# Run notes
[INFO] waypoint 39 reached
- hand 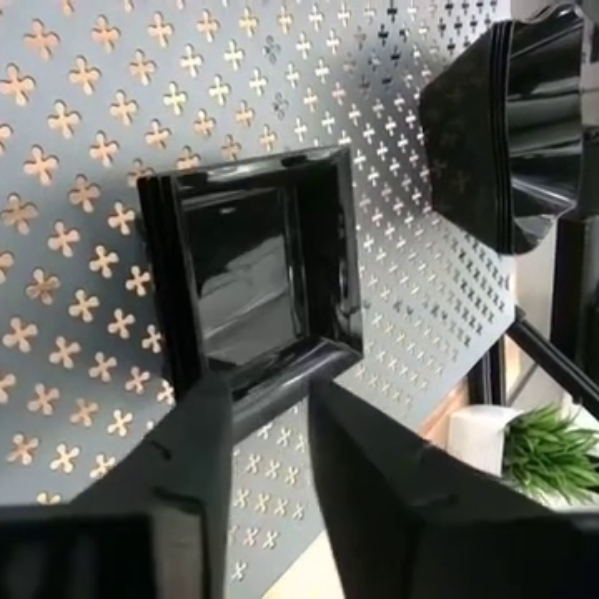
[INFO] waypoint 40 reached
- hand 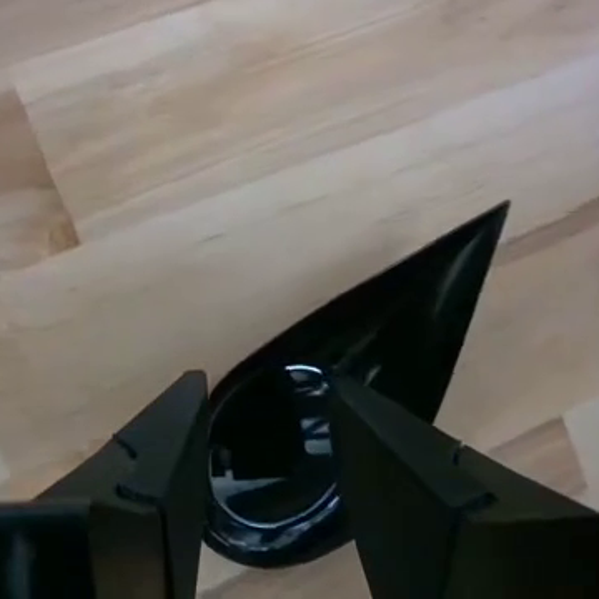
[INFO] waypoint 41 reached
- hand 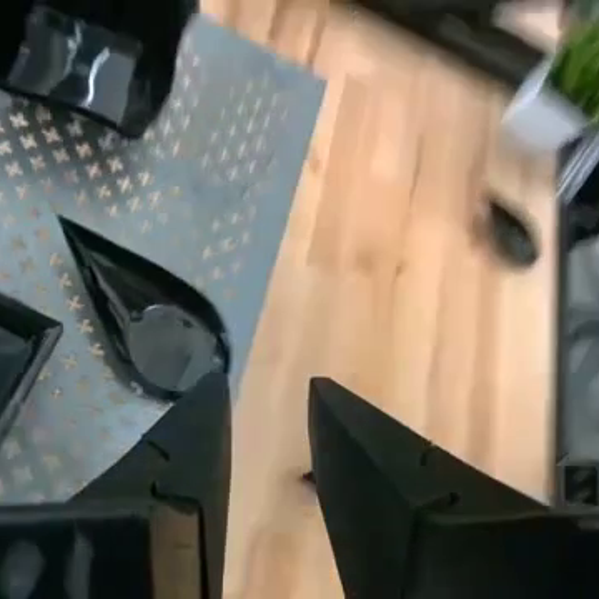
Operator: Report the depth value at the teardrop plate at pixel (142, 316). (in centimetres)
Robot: Approximately 23.1 centimeters.
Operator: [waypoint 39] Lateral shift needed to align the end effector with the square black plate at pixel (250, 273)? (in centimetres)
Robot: Left 0.4 centimeters.
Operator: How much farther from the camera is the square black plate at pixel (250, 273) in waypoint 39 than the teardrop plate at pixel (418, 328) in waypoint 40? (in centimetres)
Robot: 2.3 centimeters.
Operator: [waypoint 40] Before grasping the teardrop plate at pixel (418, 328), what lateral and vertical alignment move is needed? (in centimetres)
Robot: Right 3.2 centimeters; up 1.0 centimeters.
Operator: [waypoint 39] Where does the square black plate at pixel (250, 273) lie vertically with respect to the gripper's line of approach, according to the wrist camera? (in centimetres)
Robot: Up 1.5 centimeters.
